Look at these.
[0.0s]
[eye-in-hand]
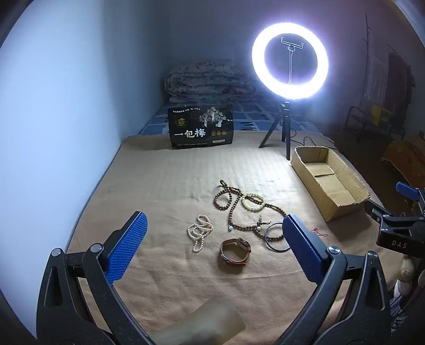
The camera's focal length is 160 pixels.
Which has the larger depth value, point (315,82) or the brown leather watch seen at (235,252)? point (315,82)
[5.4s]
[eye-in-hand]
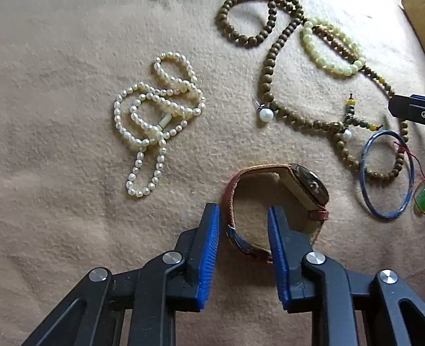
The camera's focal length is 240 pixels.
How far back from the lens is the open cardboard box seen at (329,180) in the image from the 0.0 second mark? about 17.2 in
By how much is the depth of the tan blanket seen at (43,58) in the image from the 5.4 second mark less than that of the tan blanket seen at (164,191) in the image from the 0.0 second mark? 11.8 in
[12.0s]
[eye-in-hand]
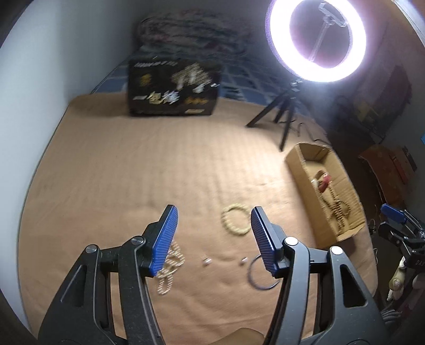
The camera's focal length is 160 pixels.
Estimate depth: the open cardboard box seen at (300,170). about 13.6 in
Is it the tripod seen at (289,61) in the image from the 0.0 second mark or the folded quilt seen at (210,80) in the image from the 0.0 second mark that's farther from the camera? the folded quilt
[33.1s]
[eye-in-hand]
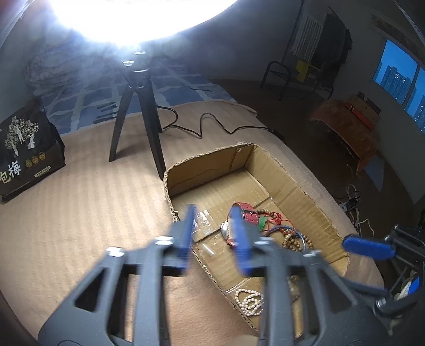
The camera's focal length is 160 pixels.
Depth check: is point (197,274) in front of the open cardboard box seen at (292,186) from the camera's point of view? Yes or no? yes
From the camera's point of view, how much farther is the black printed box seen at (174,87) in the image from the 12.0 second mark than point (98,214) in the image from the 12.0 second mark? about 5.3 in
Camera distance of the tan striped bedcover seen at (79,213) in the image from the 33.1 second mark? about 7.5 in
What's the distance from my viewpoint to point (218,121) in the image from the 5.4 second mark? about 5.7 in
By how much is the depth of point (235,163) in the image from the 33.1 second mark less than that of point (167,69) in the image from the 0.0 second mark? 37.5 in
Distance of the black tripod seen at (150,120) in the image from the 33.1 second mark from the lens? about 8.6 in
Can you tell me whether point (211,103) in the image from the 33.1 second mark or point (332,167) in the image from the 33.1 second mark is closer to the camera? point (211,103) in the image from the 33.1 second mark
